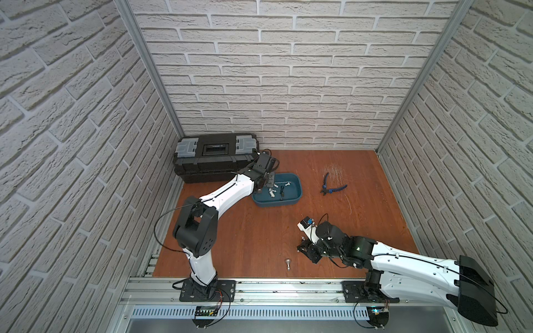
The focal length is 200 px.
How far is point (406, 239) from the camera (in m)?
0.892
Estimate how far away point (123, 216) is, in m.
0.740
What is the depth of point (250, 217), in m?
0.952
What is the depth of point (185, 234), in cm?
49.4
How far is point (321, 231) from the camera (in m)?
0.624
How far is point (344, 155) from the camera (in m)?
1.214
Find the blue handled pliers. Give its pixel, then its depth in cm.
(324, 190), 103.2 cm
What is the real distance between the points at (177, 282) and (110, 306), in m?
0.226
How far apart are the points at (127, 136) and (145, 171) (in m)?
0.174
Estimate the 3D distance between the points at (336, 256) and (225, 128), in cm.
87.0
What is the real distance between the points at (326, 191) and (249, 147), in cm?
44.9
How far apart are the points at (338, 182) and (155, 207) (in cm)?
91.8
